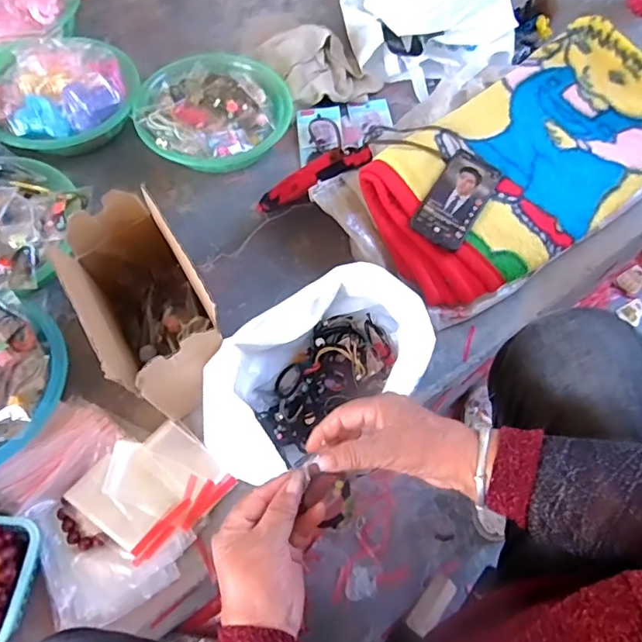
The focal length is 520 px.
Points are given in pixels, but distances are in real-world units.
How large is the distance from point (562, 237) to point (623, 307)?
13.79 inches

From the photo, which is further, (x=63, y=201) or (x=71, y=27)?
(x=71, y=27)

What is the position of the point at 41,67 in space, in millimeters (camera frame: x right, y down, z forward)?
(-427, -395, 850)

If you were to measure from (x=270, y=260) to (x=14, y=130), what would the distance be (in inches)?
16.67

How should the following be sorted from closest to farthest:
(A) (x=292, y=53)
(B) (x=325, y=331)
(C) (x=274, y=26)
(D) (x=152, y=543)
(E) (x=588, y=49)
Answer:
1. (D) (x=152, y=543)
2. (B) (x=325, y=331)
3. (E) (x=588, y=49)
4. (A) (x=292, y=53)
5. (C) (x=274, y=26)

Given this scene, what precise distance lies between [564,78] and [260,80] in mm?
504

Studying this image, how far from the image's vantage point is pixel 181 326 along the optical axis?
0.64 m

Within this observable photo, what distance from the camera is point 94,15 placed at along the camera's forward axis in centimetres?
104.7

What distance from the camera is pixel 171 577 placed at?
604mm

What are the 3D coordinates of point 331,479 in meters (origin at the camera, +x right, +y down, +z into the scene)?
(0.012, 0.133, 0.433)

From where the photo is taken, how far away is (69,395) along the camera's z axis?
2.274ft

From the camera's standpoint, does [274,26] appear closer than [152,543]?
No

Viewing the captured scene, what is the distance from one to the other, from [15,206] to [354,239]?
457 millimetres

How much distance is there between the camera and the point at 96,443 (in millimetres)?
641

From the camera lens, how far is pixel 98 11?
1.05 m

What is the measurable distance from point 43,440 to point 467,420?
591mm

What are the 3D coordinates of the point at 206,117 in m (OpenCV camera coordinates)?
(-0.174, -0.321, 0.836)

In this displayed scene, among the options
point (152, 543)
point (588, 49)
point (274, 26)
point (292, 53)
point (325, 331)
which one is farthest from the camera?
point (274, 26)

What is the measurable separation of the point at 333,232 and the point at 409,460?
50.4cm

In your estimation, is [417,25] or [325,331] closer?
[325,331]

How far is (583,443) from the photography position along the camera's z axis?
364 mm

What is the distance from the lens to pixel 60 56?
2.845 ft

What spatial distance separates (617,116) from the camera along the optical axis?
783 mm
